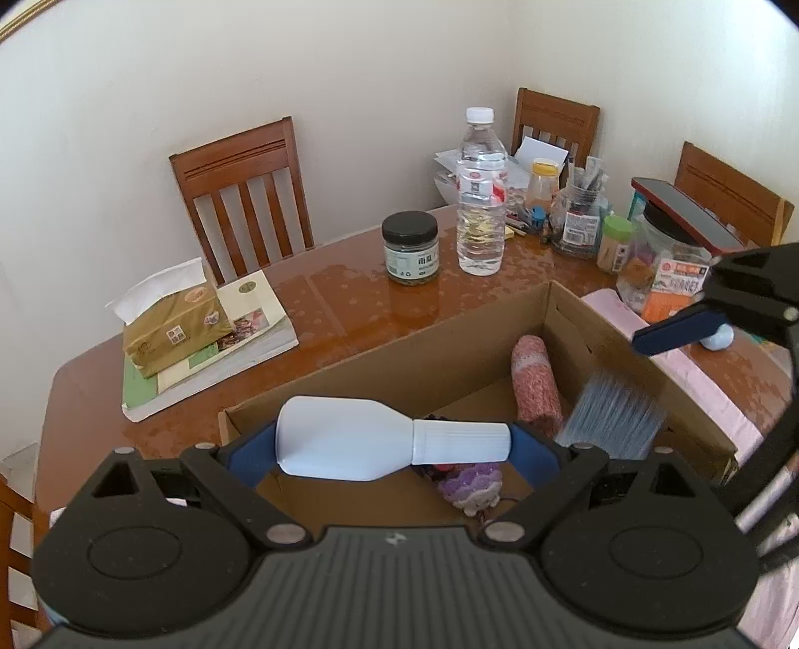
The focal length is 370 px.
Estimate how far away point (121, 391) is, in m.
0.389
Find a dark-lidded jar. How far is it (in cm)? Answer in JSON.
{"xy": [411, 248], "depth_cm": 44.7}
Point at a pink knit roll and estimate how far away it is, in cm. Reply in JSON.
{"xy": [537, 387], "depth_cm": 27.6}
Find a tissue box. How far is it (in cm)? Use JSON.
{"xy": [173, 327], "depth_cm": 36.2}
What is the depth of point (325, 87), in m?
0.953
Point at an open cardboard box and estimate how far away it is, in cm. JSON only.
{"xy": [450, 345], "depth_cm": 28.9}
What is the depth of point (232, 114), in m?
0.880
